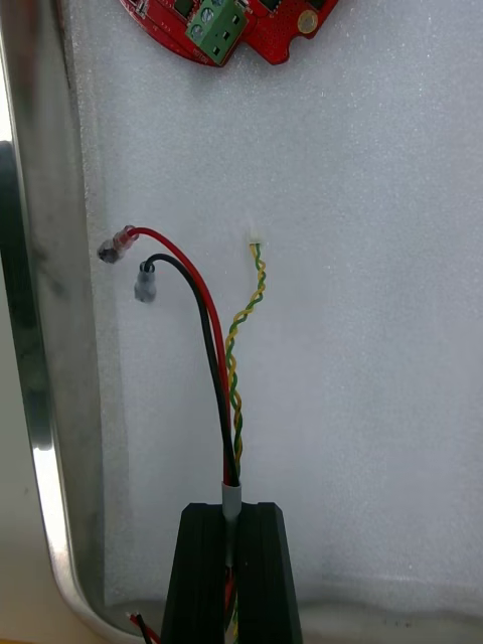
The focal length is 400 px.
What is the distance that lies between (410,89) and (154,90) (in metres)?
0.085

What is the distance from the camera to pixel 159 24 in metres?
0.131

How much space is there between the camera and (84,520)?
0.161 metres

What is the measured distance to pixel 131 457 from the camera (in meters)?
0.171

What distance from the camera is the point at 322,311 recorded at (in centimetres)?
14.6

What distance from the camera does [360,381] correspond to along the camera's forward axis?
14.9 centimetres

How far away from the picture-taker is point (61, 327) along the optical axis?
0.477ft

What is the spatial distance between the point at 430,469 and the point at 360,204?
0.104 meters

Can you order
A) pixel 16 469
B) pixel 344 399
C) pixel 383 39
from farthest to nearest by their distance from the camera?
pixel 16 469, pixel 344 399, pixel 383 39

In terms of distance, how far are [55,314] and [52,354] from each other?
0.57 inches

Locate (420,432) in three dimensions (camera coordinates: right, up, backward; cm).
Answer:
(7.1, -4.2, -15.0)

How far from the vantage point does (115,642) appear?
0.527 ft

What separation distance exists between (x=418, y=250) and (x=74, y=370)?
0.437 ft

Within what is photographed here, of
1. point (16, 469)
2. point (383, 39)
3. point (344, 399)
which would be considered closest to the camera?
point (383, 39)

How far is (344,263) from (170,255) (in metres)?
0.064

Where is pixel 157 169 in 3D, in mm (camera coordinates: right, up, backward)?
(-27, 55, -143)

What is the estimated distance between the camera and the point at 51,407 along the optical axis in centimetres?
14.4

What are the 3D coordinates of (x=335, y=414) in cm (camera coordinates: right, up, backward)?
(4.0, -3.6, -15.3)

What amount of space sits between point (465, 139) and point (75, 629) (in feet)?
0.937

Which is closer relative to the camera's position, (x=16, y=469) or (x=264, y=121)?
(x=264, y=121)

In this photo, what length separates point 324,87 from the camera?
0.425 feet

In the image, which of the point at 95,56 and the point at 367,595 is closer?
the point at 95,56

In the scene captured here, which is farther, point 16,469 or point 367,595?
point 16,469
